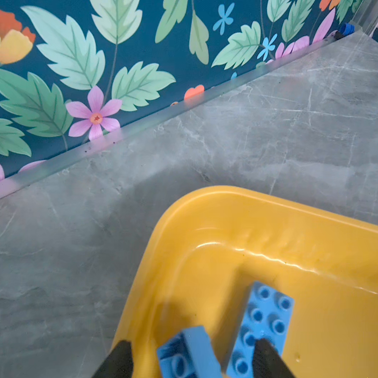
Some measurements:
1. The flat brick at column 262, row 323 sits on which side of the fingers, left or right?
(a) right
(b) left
(a)
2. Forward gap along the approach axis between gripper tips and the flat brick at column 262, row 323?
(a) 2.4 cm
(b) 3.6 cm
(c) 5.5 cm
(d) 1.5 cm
(c)
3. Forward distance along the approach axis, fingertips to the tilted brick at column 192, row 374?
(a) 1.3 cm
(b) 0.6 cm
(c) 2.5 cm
(c)
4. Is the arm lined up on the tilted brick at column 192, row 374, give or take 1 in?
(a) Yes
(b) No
(b)
